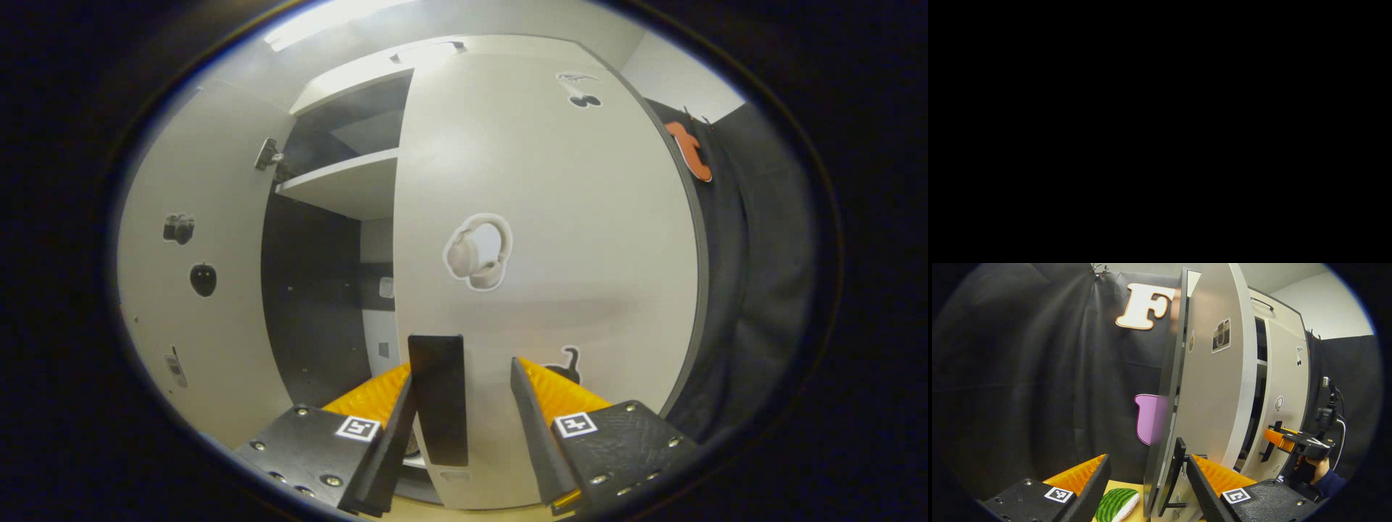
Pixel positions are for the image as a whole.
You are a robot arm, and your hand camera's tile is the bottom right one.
Comparing how far the surface at [1083, 369] and the surface at [1142, 483] are from the camera, the farther is the surface at [1142, 483].
In this image, the depth of the surface at [1165, 303] is roughly 24.3 inches.
From where the picture was taken, the surface at [1124, 369] is about 24.9 inches away.
The estimated depth of the surface at [1115, 361] from the camera is 24.6 inches.
Seen from the camera, the surface at [1142, 393] lies at a depth of 25.7 inches.
